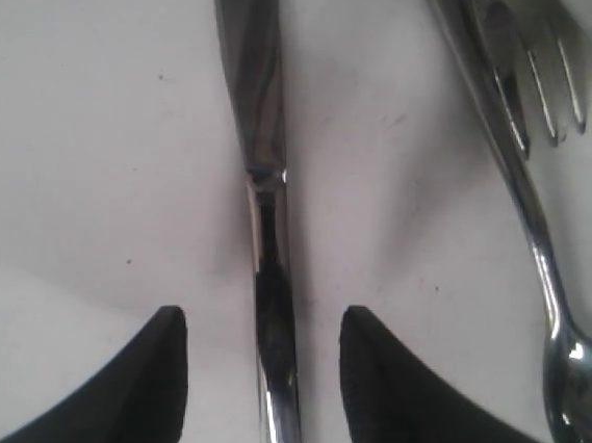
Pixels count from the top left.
To be in line with the steel table knife at pixel (246, 3), the fingertips should slide 0.2 inches to the left.
In this camera frame, the fingers aim at the steel table knife at pixel (246, 3) once they move up.
Only counting the approach direction, the steel table knife at pixel (246, 3) is forward of the fingertip plane by 1.8 inches.
